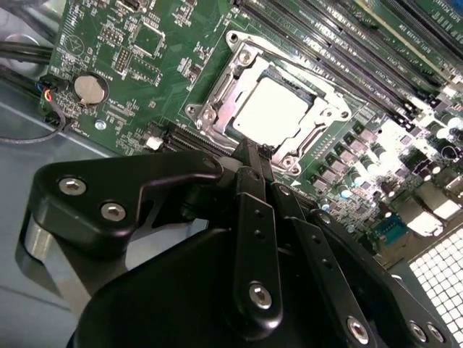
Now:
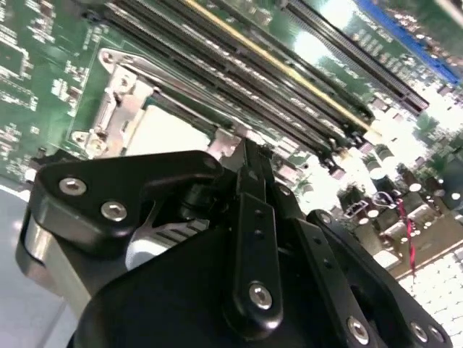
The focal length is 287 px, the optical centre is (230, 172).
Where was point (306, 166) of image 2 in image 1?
[380, 131]
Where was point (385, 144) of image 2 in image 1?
[447, 108]
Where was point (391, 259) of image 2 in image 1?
[452, 209]
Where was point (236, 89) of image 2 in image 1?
[334, 63]
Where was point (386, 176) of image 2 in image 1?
[444, 138]
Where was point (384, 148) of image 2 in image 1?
[446, 113]
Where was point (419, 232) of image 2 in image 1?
out of view
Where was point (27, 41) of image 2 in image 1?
[168, 25]
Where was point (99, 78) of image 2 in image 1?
[220, 56]
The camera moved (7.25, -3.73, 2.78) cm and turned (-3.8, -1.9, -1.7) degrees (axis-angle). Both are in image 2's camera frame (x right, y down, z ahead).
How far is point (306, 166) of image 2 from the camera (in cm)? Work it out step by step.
Match in image 1: (380, 131)
Lens distortion: small
With the camera's turn undone = (380, 131) rotated by (3.8, 1.9, 1.7) degrees = (396, 115)
Disparity in x = 396 - 306 = 90 px
Pixels from centre = 396 - 230 = 166 px
Depth = (focal length * move right - pixels from centre * move ahead) / disparity = (287 * 7.25 - 166 * 2.78) / 90 = (2080.75 - 461.48) / 90 = 1619.27 / 90 = 18.0 cm
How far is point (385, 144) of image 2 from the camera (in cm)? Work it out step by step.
Match in image 1: (447, 108)
Lens distortion: small
With the camera's turn undone = (447, 108) rotated by (3.8, 1.9, 1.7) degrees = (468, 93)
Disparity in x = 468 - 385 = 83 px
Pixels from centre = 468 - 230 = 238 px
Depth = (focal length * move right - pixels from centre * move ahead) / disparity = (287 * 7.25 - 238 * 2.78) / 83 = (2080.75 - 661.64) / 83 = 1419.11 / 83 = 17.1 cm
